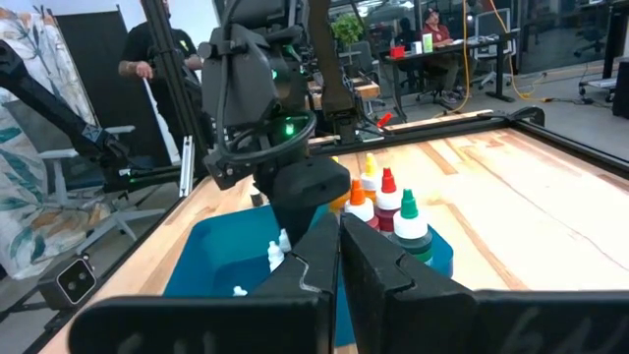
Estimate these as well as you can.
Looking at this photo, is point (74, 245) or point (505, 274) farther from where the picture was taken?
point (74, 245)

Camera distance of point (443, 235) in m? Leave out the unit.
0.396

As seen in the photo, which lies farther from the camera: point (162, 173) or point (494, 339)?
point (162, 173)

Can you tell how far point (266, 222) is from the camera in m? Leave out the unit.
0.410

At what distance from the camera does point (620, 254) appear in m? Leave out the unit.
0.313

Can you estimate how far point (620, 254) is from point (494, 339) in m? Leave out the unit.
0.402

